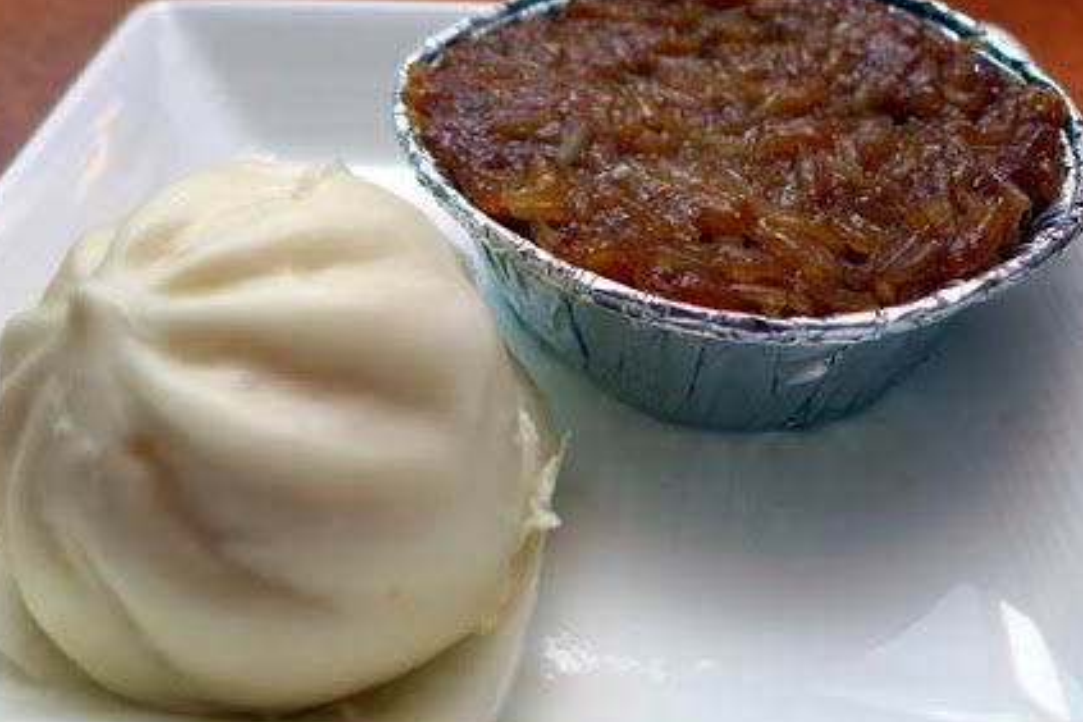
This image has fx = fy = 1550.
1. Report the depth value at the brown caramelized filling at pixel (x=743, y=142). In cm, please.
about 19.4 cm
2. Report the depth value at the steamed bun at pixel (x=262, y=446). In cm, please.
about 14.5 cm
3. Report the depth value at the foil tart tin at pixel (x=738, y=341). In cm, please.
about 17.4 cm
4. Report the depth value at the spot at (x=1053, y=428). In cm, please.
about 18.9 cm
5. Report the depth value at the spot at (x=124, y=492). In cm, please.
about 14.5 cm
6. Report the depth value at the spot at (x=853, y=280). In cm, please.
about 17.8 cm
